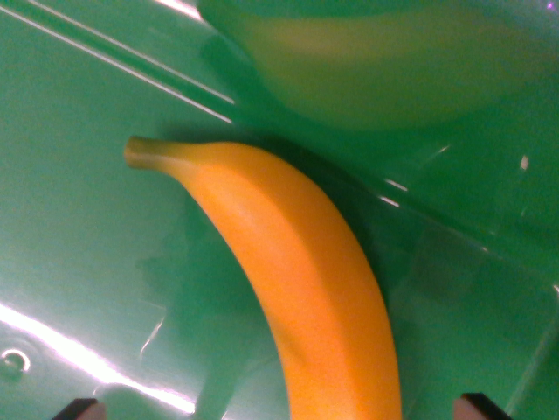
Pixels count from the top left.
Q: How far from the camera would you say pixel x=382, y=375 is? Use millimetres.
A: 158 mm
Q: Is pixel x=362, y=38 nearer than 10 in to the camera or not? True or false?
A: True
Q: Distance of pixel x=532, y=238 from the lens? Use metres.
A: 0.195 m
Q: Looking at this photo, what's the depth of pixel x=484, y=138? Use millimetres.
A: 191 mm
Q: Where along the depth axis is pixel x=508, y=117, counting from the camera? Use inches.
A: 7.5 in
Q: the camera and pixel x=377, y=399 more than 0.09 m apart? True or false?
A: True
